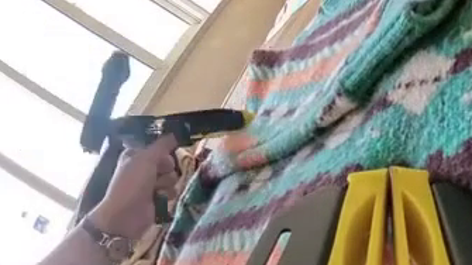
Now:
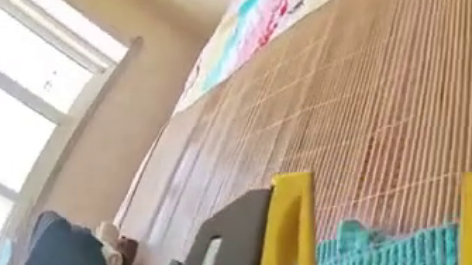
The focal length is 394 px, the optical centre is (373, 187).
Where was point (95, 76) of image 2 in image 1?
[190, 26]
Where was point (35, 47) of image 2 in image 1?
[133, 0]
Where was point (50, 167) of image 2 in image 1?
[143, 106]
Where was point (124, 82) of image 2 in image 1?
[218, 29]
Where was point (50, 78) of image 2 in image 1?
[147, 28]
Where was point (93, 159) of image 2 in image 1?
[187, 99]
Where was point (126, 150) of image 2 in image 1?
[219, 91]
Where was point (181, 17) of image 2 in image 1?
out of view
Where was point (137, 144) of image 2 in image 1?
[230, 86]
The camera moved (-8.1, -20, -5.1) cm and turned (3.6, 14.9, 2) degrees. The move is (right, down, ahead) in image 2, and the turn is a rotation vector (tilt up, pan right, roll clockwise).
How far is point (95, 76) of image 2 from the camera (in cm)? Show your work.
Same point in image 1: (190, 26)
Lens distortion: too large to triangulate
Depth by eye ≈ 212.4 cm
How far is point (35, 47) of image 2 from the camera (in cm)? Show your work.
Same point in image 1: (133, 0)
Lens distortion: too large to triangulate
Depth by eye ≈ 188.1 cm
